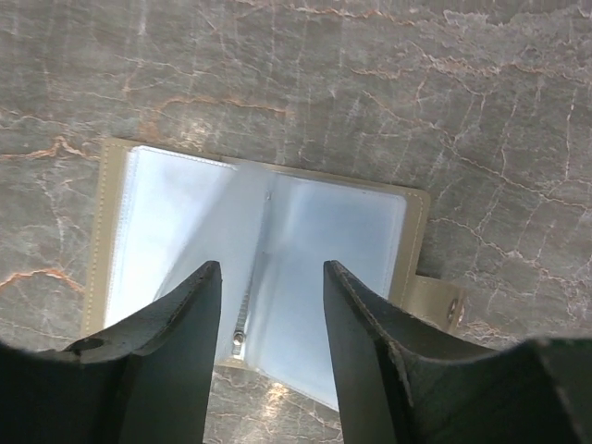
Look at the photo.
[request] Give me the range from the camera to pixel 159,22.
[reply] 18.7 centimetres
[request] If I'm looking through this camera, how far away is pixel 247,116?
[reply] 19.2 centimetres
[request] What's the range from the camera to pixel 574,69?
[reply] 19.1 centimetres
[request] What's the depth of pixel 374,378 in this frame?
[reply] 7.4 centimetres
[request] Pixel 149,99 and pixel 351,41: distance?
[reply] 10.0 centimetres
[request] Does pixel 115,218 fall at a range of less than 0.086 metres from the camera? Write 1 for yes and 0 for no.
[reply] 0
